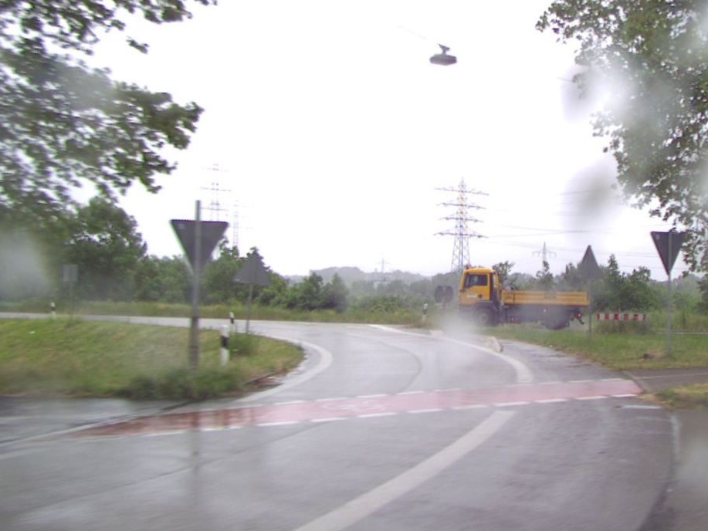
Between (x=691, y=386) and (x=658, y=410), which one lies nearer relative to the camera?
(x=658, y=410)

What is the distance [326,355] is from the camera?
21.1 metres

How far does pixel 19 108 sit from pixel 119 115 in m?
1.71

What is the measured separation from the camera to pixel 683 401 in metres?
10.3

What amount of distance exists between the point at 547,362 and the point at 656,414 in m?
8.21

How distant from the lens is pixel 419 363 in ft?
59.6

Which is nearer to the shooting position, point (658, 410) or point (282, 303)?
point (658, 410)

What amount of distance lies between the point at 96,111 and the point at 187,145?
7.48ft

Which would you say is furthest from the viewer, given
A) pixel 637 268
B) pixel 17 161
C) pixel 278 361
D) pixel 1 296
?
pixel 1 296

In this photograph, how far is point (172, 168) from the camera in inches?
591

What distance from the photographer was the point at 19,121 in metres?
14.4

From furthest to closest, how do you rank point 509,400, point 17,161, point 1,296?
point 1,296
point 17,161
point 509,400

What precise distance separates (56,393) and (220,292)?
4829 cm

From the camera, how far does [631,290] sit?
47.2 metres

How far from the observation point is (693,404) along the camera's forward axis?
10.1 meters

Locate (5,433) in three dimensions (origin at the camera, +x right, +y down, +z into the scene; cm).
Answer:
(-426, 201, 1011)

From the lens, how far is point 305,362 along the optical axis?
1967 centimetres

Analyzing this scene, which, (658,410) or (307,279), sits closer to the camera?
(658,410)

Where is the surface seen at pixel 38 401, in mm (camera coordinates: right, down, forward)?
(-4883, 2073, 12769)

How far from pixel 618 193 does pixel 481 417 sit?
475 inches

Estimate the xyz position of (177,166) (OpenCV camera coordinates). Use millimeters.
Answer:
(-3227, -1767, 15030)

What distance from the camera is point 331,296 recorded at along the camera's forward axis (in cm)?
5065

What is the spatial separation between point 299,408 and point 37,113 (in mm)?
8297
